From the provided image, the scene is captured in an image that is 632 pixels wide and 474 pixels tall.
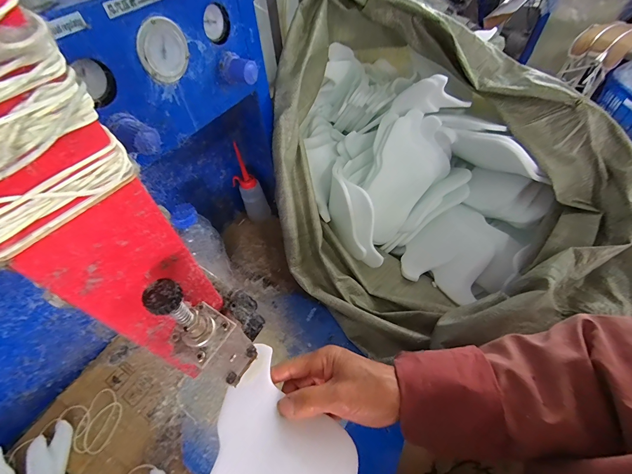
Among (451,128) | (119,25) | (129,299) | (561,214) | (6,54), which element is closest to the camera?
(6,54)

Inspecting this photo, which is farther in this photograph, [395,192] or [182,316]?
[395,192]

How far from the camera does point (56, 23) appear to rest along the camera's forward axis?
0.24m

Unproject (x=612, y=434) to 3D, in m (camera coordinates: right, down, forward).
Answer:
(0.247, 0.164, 0.252)

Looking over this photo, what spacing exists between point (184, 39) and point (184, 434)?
512mm

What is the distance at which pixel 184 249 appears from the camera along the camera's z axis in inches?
7.32

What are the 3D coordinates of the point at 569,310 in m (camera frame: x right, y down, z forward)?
(0.350, 0.101, 0.417)

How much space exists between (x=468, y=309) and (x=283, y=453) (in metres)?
0.34

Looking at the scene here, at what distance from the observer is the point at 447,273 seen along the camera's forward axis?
0.57 metres

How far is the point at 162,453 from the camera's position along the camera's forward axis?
1.403 ft

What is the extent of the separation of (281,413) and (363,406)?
7.8 cm

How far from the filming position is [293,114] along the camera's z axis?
0.47 meters

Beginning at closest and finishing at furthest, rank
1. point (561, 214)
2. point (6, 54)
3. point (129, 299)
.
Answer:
point (6, 54) < point (129, 299) < point (561, 214)

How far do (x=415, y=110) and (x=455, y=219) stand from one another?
0.23 meters

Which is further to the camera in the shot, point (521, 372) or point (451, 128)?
point (451, 128)

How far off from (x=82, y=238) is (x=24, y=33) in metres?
0.07

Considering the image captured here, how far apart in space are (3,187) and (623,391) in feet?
1.37

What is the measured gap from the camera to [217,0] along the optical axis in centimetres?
34.6

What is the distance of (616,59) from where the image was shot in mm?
1470

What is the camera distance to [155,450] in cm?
43.0

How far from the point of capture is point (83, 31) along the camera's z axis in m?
0.26

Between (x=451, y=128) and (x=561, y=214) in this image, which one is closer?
(x=561, y=214)

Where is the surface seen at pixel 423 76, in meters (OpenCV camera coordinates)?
(0.247, -0.370, 0.698)
